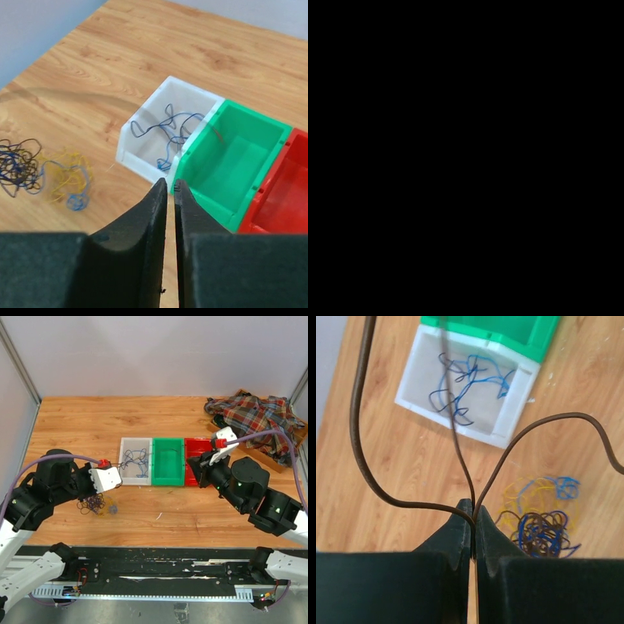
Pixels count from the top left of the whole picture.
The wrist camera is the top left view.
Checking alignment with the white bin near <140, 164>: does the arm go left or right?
left
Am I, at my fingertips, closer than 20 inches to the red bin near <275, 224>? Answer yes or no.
yes
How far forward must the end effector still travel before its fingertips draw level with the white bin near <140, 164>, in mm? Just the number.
208
